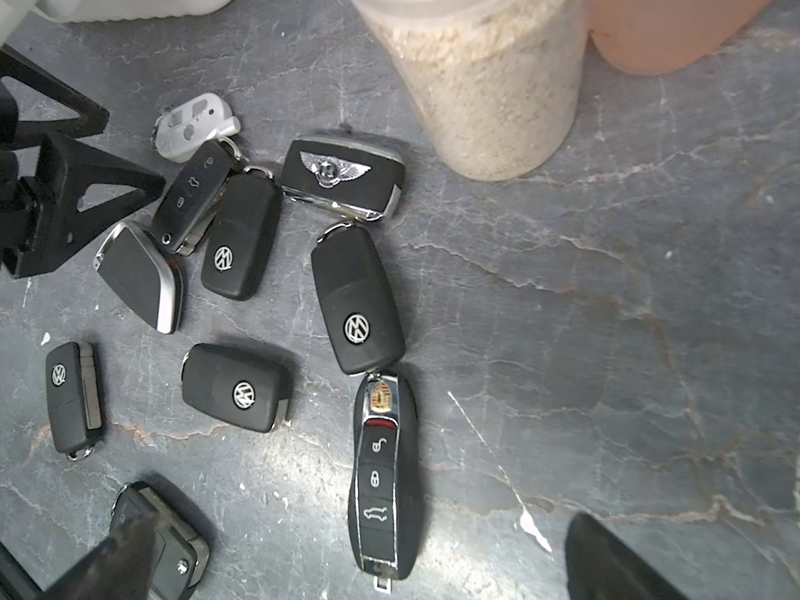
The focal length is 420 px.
- Does the black key at (x=251, y=204) lie on the left-hand or right-hand side of the gripper?
- Left
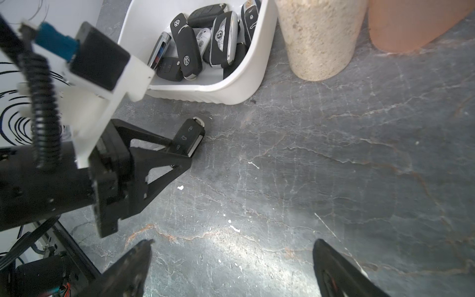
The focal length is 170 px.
- Does the black car key at (x=201, y=17) lie on the left-hand or right-hand side of the gripper?
- Left
